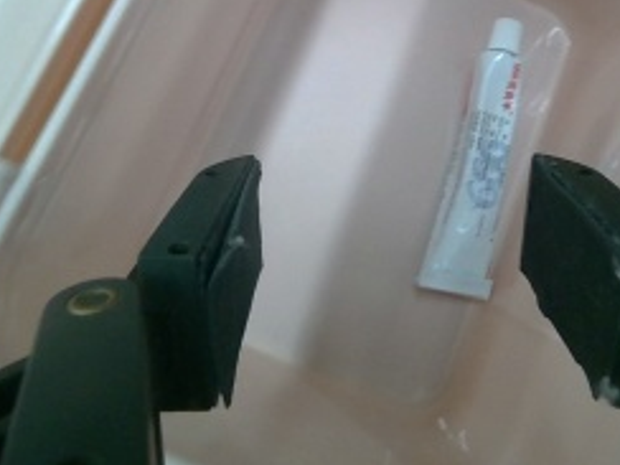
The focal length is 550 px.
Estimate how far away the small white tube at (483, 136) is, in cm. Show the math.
Real size ≈ 13.0 cm
Edge pixels: (452, 294), (506, 20)
Size in pixels = √((506 - 452)² + (294 - 20)²) = 279 px
Distance = focal length × real size / size in pixels = 550 × 13.0 / 279 = 25.6 cm
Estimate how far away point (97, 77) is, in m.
0.13
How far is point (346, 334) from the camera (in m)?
0.24
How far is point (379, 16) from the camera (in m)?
0.27
